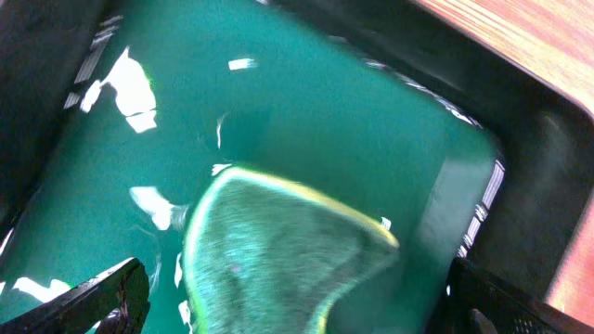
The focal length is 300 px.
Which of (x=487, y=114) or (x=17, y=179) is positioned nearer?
(x=17, y=179)

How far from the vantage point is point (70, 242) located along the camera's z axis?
0.370 ft

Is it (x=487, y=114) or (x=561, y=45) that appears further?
(x=561, y=45)

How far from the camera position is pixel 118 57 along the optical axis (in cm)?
11.1

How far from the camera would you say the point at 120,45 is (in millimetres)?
110

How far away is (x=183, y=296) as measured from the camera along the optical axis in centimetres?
12.2

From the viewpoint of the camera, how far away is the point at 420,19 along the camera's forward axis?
9.5 centimetres

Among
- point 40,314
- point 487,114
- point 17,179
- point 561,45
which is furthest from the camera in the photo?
point 561,45

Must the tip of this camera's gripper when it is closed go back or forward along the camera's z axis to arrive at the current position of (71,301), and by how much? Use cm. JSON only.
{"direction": "back", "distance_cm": 2.9}

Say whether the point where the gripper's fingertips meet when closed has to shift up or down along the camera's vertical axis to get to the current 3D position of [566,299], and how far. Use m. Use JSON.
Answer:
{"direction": "down", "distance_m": 0.038}

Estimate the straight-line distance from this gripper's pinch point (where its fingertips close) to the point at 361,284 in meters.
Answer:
0.05

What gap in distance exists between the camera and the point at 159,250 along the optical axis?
0.390 feet

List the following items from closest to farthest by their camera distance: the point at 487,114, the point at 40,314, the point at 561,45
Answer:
the point at 40,314 → the point at 487,114 → the point at 561,45

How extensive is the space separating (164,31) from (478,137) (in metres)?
0.14

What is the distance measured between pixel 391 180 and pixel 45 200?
0.448 ft

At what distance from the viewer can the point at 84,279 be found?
0.12 meters

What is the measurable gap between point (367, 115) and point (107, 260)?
11.9 centimetres

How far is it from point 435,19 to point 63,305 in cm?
12.4

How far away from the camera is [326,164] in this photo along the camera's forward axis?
0.417 feet

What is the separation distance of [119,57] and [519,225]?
17.1 centimetres

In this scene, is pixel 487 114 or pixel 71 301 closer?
pixel 71 301

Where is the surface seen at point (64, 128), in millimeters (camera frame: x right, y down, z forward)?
(-85, -14, 108)

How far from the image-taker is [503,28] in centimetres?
14.3

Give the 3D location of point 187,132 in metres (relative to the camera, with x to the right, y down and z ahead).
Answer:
(-0.043, -0.014, 0.117)

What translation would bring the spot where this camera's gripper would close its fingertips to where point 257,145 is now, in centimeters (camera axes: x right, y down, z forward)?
(-1.5, -4.3, 2.7)

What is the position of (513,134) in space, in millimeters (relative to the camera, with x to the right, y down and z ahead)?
(93, -14, 128)
